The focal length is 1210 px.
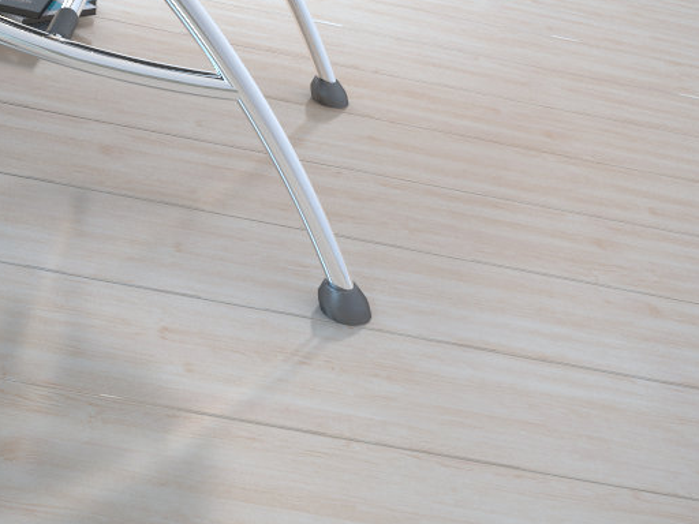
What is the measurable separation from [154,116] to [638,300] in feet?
2.84

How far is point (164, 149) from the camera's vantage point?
1.99m

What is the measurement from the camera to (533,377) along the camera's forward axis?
165 cm

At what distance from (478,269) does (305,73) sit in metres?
0.74

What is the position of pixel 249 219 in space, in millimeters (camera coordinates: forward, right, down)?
(1848, -154, -66)

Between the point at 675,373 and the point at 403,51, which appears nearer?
the point at 675,373

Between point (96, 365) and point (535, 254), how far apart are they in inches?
32.2

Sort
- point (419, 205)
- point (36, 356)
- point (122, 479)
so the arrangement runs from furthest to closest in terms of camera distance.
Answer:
point (419, 205) > point (36, 356) > point (122, 479)

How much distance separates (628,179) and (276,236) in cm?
84

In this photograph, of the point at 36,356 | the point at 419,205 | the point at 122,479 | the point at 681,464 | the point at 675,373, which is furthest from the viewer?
the point at 419,205

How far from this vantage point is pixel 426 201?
2052 mm

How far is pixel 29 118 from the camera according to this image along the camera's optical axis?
1.97 metres

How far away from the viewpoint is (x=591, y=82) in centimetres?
280

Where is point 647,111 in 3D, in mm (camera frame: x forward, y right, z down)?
(2714, 655, -333)

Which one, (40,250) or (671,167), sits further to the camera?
(671,167)

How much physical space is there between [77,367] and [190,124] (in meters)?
0.77

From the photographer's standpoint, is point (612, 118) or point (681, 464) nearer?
point (681, 464)

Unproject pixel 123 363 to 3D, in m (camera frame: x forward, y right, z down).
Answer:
(1.46, -0.27, 0.12)

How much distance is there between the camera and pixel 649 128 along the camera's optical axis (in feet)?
8.58

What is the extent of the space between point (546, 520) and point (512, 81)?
1469mm

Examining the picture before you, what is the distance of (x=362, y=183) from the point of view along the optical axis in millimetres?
2053

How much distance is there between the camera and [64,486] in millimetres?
1249

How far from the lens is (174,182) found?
6.22ft
